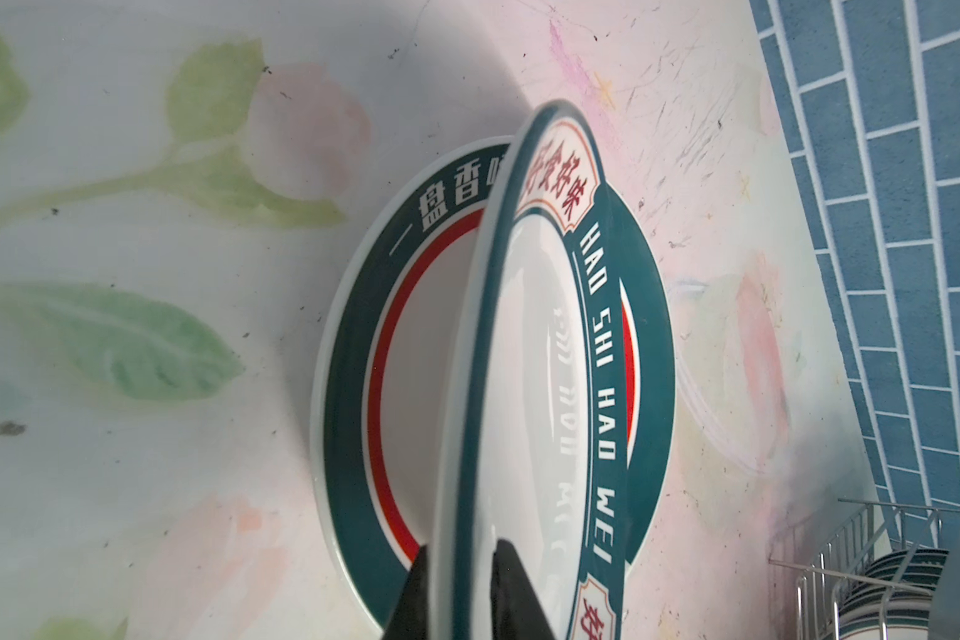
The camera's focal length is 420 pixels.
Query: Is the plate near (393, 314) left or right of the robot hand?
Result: left
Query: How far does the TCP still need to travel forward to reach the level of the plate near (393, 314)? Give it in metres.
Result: about 0.075 m
